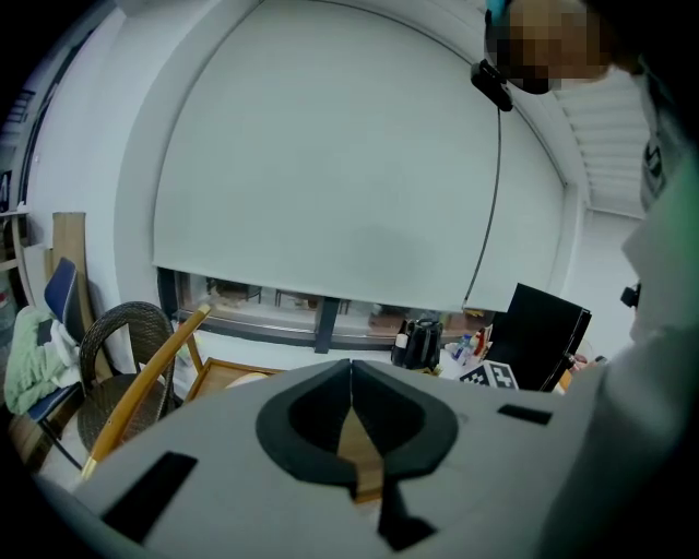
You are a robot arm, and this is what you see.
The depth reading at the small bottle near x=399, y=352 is 86.2 cm.
